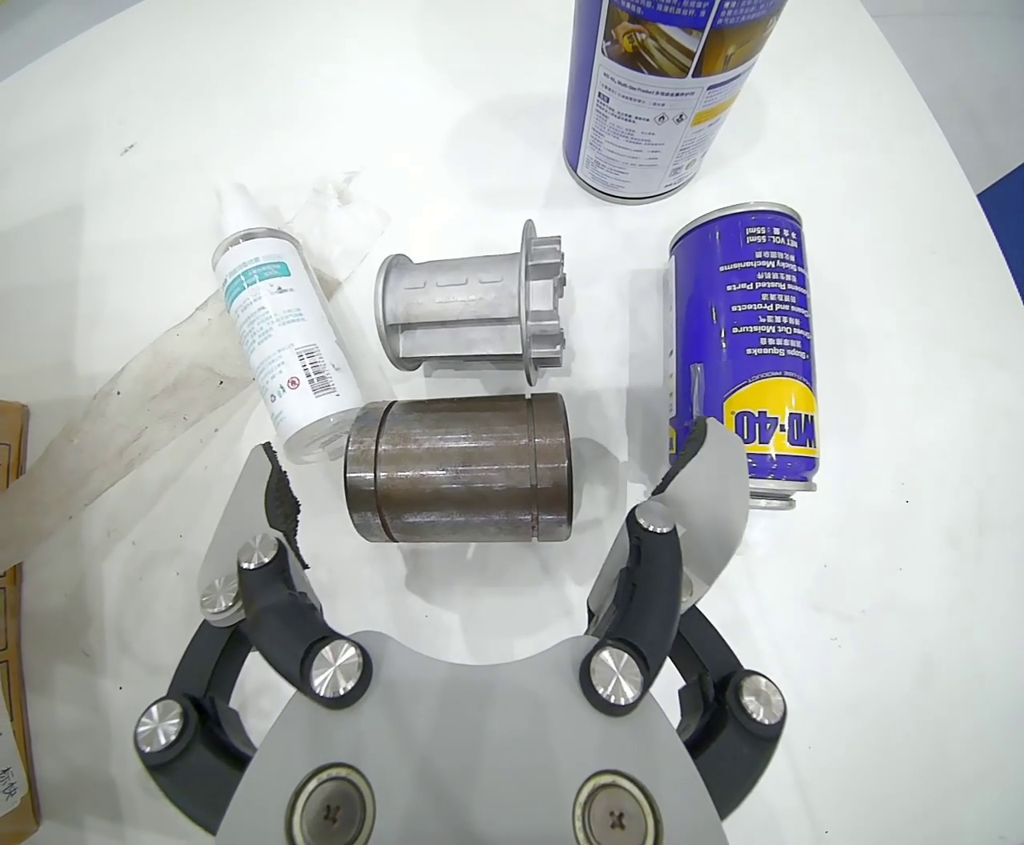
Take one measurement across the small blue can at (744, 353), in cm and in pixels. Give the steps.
Actual size ≈ 4.3 cm
Opposite edges: (669, 356), (813, 352)
Size in the image = √((813 − 669)² + (356 − 352)²) = 144 px
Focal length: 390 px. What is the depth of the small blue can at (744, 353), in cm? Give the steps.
Depth = focal length × actual size ÷ size in the image = 390 × 4.3 ÷ 144 = 11.6 cm
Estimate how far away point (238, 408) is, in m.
0.184
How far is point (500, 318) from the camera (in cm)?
12.9
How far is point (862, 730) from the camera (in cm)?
12.9
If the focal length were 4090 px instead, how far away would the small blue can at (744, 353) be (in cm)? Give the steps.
Depth = focal length × actual size ÷ size in the image = 4090 × 4.3 ÷ 144 = 122.1 cm
